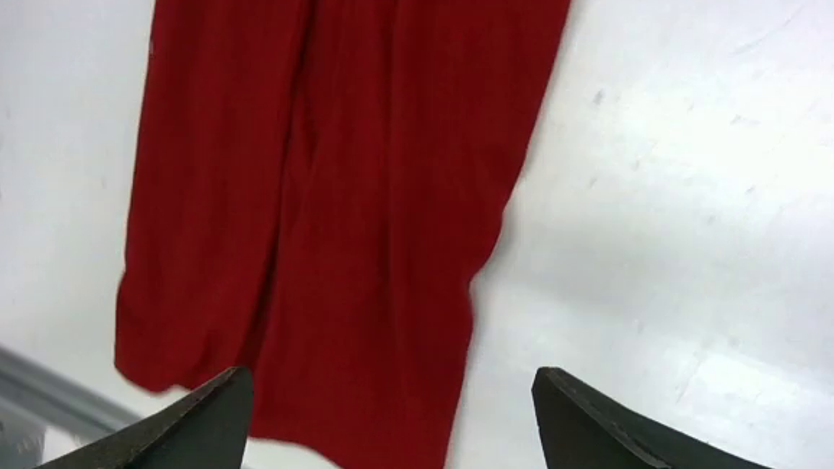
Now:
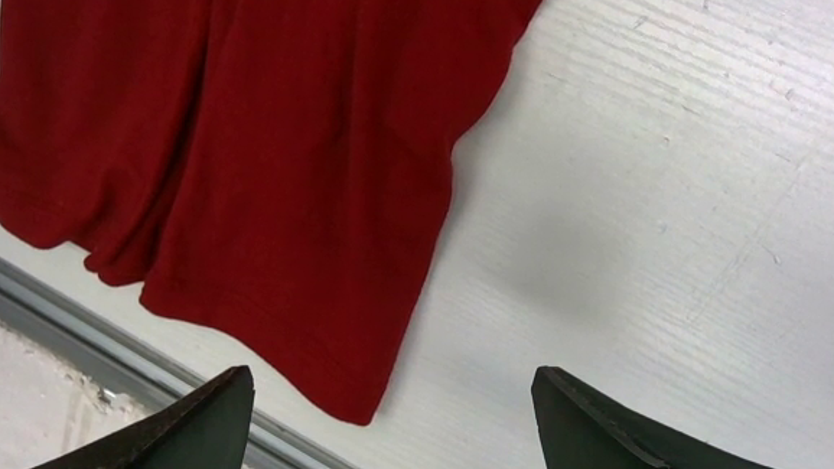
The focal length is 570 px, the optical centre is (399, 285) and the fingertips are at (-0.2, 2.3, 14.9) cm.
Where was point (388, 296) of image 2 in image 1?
[434, 403]
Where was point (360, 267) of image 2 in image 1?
[409, 383]
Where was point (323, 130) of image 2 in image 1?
[371, 284]
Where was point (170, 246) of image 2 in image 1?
[261, 382]
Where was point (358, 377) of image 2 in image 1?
out of view
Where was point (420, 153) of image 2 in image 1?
[445, 293]
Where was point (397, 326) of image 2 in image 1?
[443, 426]
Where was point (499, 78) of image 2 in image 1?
[496, 232]
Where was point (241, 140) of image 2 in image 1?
[310, 298]
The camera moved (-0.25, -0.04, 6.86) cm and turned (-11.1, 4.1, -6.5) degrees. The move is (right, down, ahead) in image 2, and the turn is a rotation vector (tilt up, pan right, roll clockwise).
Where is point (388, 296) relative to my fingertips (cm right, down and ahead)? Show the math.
In image 1: (434, 403)
Lens distortion: small
With the camera's turn undone = (434, 403) rotated by (11.1, -4.1, 6.5) degrees = (386, 292)
Shift in y = 292 - 296 = -4 px, too small to triangulate
Depth by eye: about 24.2 cm
Right of the camera = (x - centre x) * depth / focal length = (388 - 399) * 24.2 / 570 = -0.5 cm
Down from the camera = (y - centre y) * depth / focal length = (296 - 285) * 24.2 / 570 = 0.5 cm
Offset = (right, down, depth) - fingertips = (-0.5, 0.5, 24.2) - (-0.2, 2.3, 14.9) = (-0.3, -1.8, 9.3) cm
Between the fingers? no
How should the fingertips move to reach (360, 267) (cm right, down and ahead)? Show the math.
In image 1: (409, 383)
Lens distortion: small
With the camera's turn undone = (409, 383) rotated by (11.1, -4.1, 6.5) degrees = (363, 270)
Shift in x = 363 - 360 = 3 px, too small to triangulate
Depth by eye: about 23.8 cm
Right of the camera = (x - centre x) * depth / focal length = (360 - 399) * 23.8 / 570 = -1.6 cm
Down from the camera = (y - centre y) * depth / focal length = (267 - 285) * 23.8 / 570 = -0.8 cm
Offset = (right, down, depth) - fingertips = (-1.6, -0.8, 23.8) - (-0.2, 2.3, 14.9) = (-1.4, -3.1, 8.9) cm
Between the fingers? no
